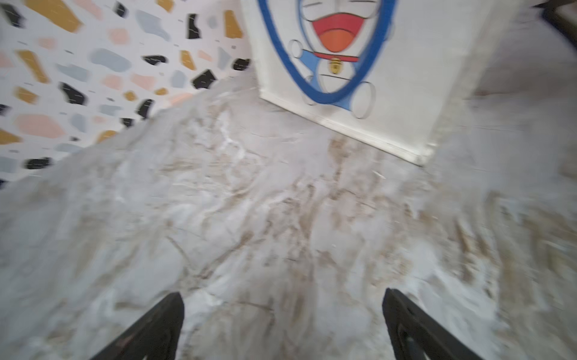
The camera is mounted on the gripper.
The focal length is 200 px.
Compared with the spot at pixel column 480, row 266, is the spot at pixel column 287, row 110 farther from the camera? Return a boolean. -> true
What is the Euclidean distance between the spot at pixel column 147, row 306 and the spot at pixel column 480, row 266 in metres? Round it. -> about 0.35 metres
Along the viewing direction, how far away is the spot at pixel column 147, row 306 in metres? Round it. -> about 0.23 metres
